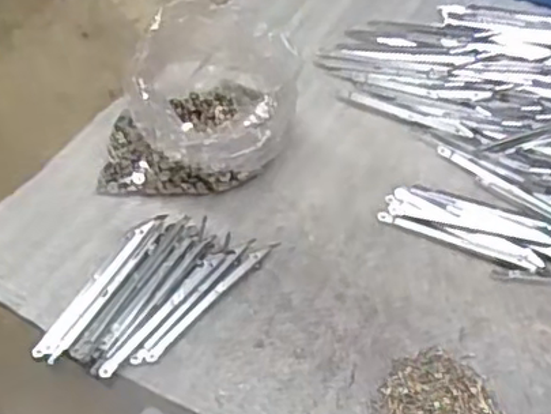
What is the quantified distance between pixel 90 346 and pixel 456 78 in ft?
0.916

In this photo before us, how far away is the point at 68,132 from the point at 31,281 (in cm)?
11.7

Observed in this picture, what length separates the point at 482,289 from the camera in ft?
1.381

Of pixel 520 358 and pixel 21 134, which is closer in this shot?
pixel 520 358

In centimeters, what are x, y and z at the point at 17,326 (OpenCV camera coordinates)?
(-12.8, 5.9, 39.1)

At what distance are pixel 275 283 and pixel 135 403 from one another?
0.319 feet

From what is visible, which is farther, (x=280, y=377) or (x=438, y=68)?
(x=438, y=68)

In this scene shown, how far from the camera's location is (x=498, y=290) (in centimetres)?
42.0

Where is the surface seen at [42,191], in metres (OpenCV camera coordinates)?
(-0.131, -0.009, 0.449)

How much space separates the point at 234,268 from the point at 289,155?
9.3 cm

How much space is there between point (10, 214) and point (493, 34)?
0.325 metres

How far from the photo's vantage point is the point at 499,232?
0.441 metres

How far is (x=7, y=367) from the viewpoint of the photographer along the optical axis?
14.88 inches

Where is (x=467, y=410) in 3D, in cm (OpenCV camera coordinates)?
(9.1, 9.7, 37.2)

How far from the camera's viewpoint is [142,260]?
1.359 feet

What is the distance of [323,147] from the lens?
489mm

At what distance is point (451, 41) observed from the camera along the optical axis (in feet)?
1.708

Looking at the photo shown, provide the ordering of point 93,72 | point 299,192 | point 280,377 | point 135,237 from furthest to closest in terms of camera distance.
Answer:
1. point 93,72
2. point 299,192
3. point 135,237
4. point 280,377

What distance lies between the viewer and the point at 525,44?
524mm

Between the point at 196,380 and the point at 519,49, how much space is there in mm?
303

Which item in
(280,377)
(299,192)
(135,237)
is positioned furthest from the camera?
(299,192)

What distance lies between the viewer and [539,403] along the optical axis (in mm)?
377

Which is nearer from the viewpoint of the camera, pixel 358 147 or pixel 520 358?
pixel 520 358
